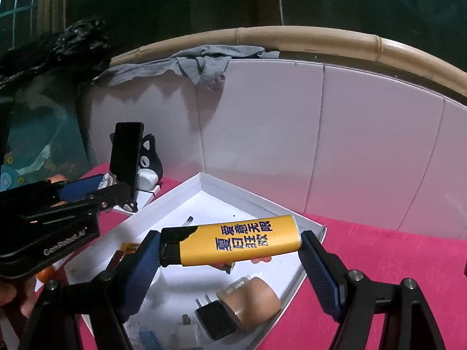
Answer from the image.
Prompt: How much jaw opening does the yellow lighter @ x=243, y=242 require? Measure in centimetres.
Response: 2.2 cm

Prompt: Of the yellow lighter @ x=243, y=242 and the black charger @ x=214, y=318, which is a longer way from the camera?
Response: the black charger

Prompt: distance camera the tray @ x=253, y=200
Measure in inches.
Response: 13.4 in

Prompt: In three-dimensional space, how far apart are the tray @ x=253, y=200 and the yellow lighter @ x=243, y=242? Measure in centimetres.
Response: 23.8 cm

